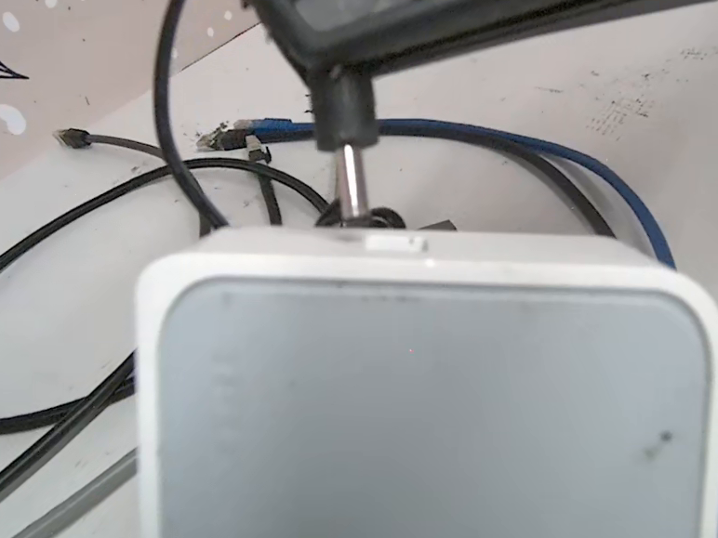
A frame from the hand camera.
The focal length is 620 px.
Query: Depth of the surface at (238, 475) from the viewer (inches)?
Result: 3.0 inches.
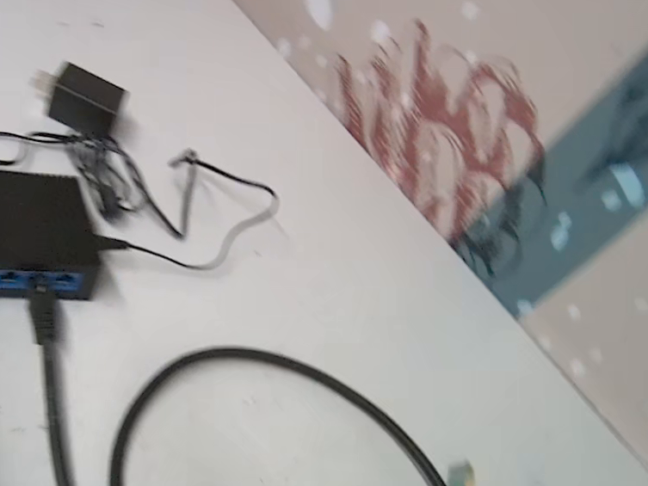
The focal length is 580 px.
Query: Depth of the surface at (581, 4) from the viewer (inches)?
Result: 22.1 inches.
